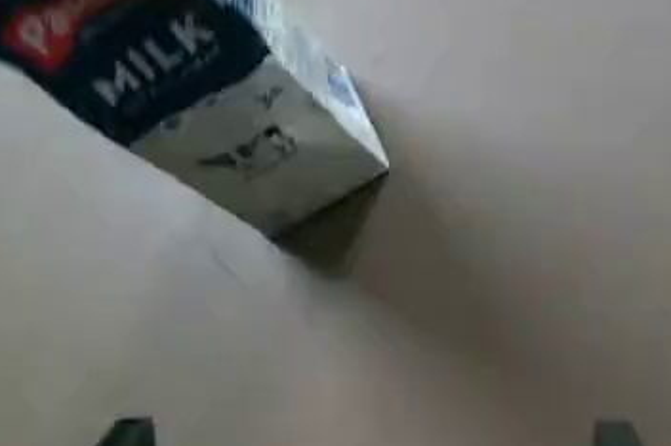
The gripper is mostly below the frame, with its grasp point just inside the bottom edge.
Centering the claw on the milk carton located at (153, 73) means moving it 8.5 centimetres to the left and 7.6 centimetres up.
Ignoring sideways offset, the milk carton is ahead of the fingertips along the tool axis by 11.0 centimetres.
